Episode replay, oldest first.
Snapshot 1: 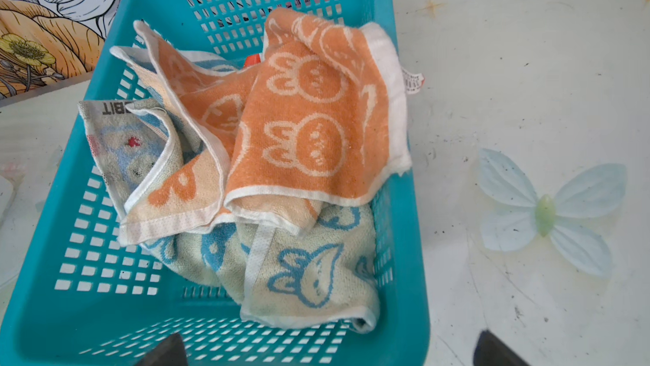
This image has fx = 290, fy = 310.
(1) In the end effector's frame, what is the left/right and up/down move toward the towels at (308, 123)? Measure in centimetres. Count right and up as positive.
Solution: -1.4, +2.3
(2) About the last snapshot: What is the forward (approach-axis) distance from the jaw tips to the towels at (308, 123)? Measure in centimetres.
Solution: 16.1
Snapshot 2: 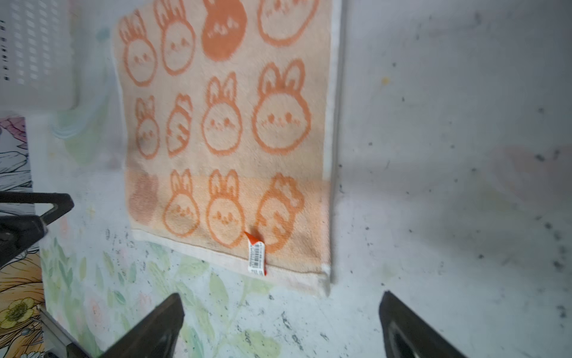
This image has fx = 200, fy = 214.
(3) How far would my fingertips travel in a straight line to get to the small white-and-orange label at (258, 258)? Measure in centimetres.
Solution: 8.6
